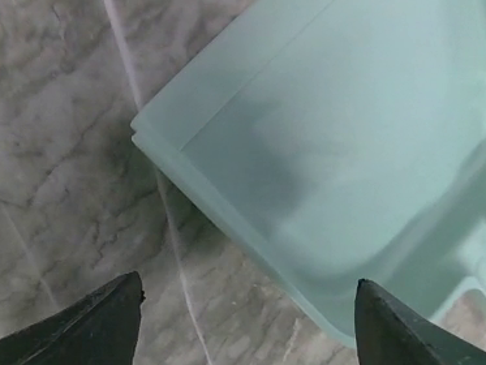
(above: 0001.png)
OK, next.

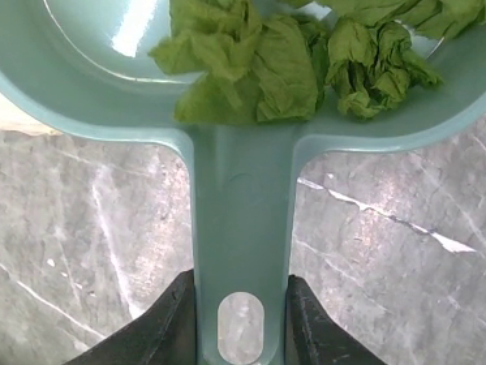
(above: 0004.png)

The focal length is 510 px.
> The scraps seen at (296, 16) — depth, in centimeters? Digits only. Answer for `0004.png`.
13.2
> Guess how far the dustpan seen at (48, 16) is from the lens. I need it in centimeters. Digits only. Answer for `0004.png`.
14.8
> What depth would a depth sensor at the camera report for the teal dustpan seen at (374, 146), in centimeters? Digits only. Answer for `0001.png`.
19.4
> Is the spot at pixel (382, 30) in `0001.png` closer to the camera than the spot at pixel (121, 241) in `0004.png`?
Yes.
